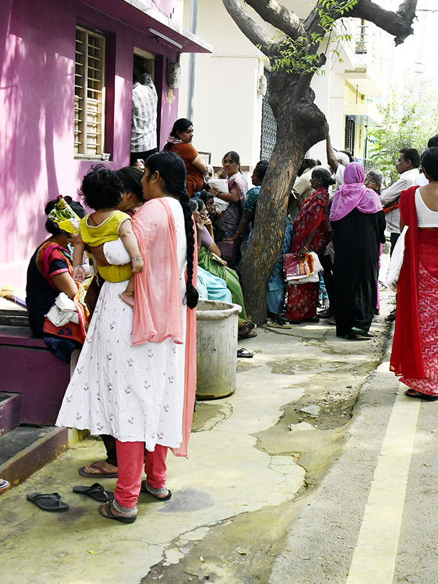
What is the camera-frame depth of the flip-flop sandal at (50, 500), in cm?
443.8
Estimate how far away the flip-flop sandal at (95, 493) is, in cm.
460.9
